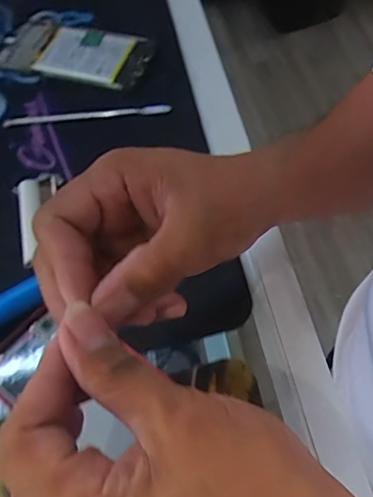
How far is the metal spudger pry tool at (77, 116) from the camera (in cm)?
41.8
